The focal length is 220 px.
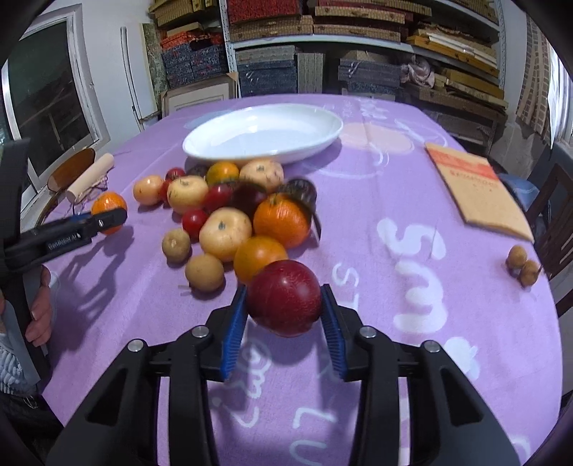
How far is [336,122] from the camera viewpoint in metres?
0.32

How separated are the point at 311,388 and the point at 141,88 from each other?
6.106 feet

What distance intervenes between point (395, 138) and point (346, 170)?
0.18m

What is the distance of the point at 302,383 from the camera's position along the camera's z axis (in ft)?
0.37

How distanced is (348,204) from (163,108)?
173.9 centimetres

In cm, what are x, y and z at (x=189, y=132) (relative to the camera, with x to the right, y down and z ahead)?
(-22.8, -25.4, 46.0)

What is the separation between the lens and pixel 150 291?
16.3 centimetres

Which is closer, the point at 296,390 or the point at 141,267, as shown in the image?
the point at 296,390

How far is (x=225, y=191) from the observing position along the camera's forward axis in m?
0.20

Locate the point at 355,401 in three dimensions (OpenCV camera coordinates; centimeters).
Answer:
(4.3, 9.9, 9.9)

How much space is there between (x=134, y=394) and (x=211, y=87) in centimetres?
160.7

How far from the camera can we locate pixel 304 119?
0.38 meters

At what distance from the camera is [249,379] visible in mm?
116

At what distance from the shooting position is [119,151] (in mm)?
481

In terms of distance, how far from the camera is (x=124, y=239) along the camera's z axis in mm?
213

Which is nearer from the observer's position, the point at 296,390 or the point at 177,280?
the point at 296,390
